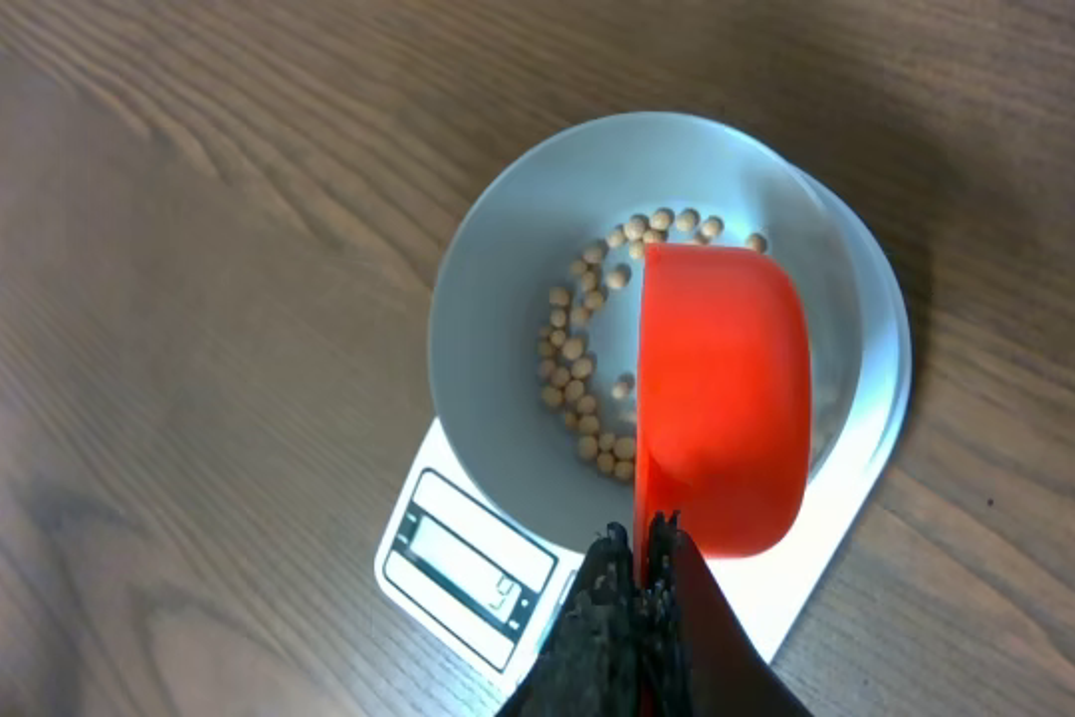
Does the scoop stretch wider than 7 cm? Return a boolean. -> False
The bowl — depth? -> I'd say 18.9 cm.
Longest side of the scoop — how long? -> That's around 5.5 cm.
